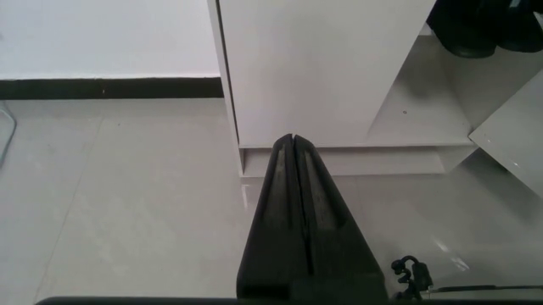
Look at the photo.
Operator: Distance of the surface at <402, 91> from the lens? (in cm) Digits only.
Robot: 51.6
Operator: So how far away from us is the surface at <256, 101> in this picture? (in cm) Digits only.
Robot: 38.1
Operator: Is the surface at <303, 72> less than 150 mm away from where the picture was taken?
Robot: No.
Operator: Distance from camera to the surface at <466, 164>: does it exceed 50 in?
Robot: No.
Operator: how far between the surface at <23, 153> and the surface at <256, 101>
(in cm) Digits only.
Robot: 54.5
